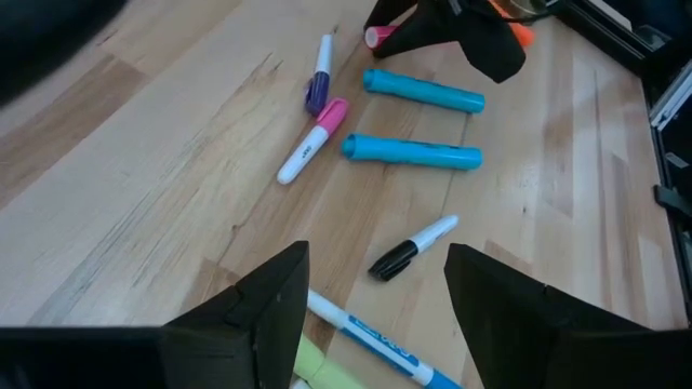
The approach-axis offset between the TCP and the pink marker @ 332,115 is 163 mm.
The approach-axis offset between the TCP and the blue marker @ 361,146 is 149 mm.
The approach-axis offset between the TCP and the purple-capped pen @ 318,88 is 179 mm.
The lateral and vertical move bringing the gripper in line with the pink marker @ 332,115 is 22 mm to the left and 25 mm up.
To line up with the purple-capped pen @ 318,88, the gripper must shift left.
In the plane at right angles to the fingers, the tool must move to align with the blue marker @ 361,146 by 1 mm to the left and 5 mm up.
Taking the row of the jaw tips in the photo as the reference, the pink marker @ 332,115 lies above it.
